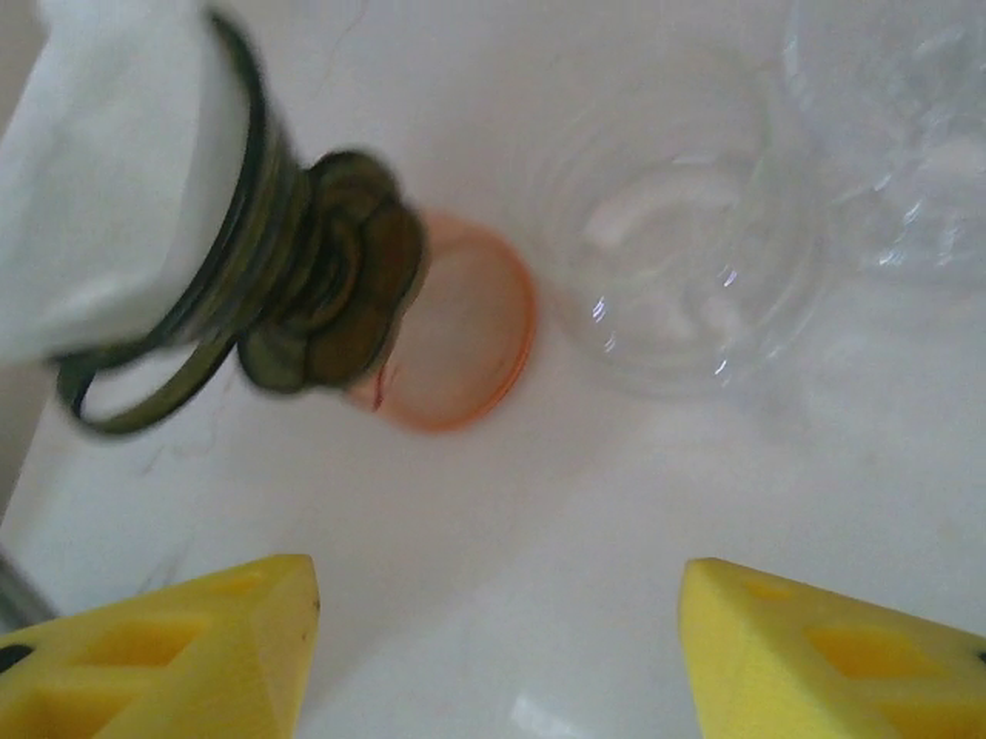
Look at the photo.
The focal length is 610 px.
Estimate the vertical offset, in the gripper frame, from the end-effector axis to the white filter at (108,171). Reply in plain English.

Estimate: 5 cm up.

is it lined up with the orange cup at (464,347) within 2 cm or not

No

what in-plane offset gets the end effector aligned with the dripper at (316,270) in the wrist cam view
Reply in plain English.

Shift it 6 cm to the left and 1 cm up.

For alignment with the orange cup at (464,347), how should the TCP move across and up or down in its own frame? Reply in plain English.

The alignment correction needed for the orange cup at (464,347) in the gripper frame is 2 cm to the left and 5 cm down.

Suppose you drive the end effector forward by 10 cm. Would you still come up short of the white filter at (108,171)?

No

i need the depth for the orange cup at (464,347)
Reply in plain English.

Looks like 30 cm.

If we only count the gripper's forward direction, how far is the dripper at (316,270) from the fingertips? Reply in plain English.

The dripper at (316,270): 13 cm.

